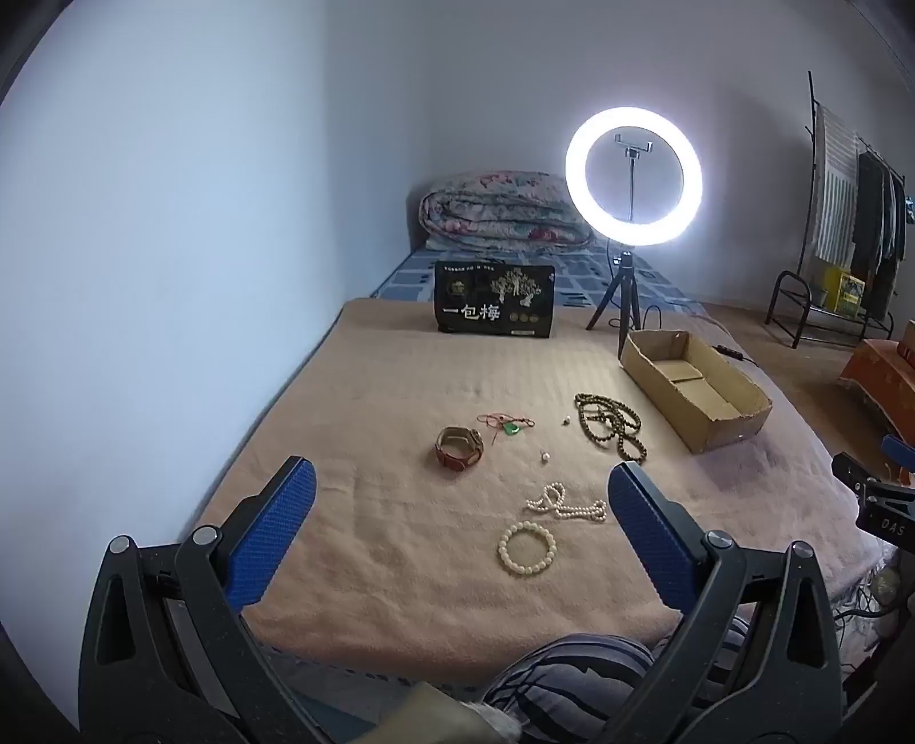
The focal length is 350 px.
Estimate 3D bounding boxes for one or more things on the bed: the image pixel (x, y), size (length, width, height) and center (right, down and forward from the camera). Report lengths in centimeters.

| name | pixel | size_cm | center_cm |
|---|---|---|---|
| brown leather watch | [469, 440] | [5.6, 5.2, 1.8] | [0.2, 9.4, 42.2] |

